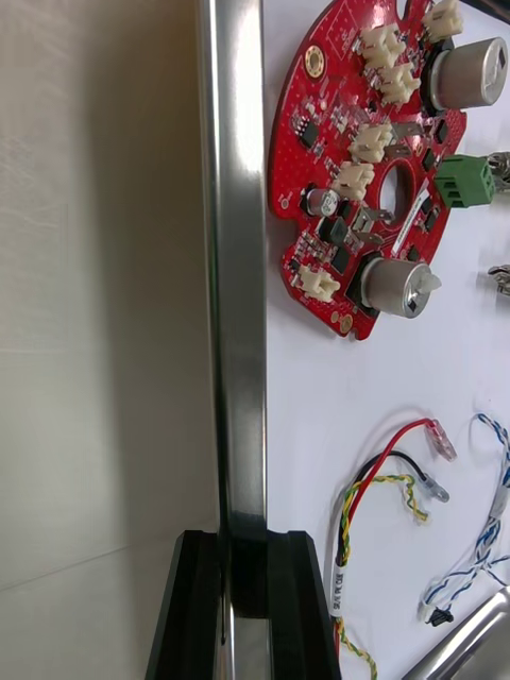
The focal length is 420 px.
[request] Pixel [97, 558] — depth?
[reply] 13.6 centimeters
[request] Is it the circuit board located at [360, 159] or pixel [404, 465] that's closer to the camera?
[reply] the circuit board located at [360, 159]
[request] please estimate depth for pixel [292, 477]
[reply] 17.5 centimeters
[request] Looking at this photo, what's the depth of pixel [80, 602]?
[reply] 13.6 centimeters
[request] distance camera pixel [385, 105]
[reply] 13.6 centimeters
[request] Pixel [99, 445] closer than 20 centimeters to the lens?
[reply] yes
